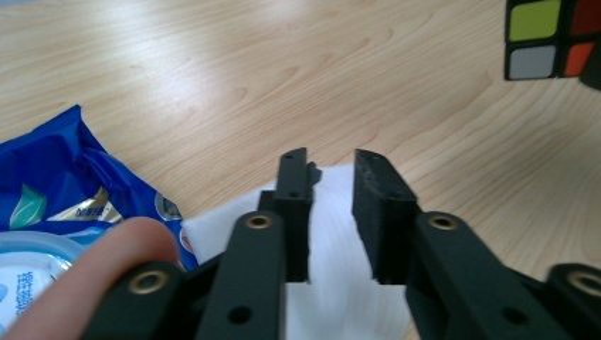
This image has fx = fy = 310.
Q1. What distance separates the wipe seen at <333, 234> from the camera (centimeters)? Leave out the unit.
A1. 16.0

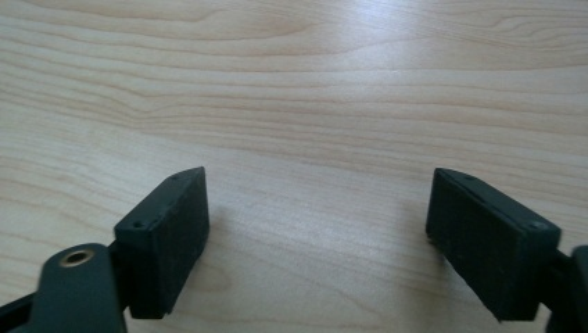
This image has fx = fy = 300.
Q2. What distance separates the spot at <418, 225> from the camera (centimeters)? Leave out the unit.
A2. 10.4

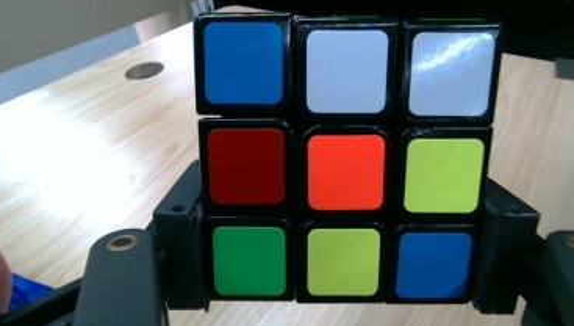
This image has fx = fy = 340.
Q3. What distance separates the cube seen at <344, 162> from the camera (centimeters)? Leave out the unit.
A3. 7.1

